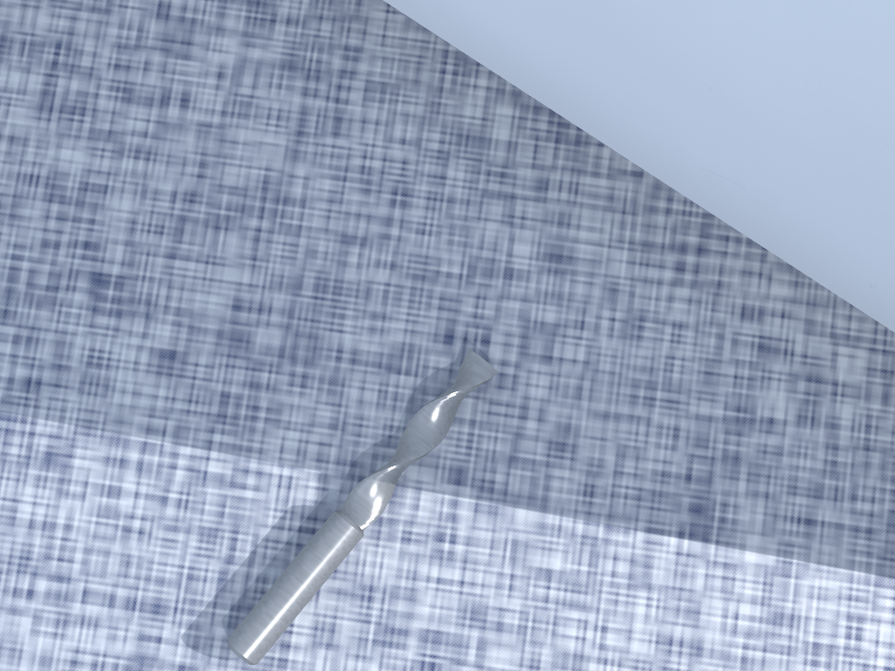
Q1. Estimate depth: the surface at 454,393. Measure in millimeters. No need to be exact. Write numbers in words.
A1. three hundred forty-one millimetres

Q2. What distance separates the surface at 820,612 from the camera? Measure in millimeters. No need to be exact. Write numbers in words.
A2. three hundred forty-two millimetres

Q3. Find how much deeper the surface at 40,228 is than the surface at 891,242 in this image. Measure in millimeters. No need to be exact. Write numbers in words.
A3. fifty-two millimetres

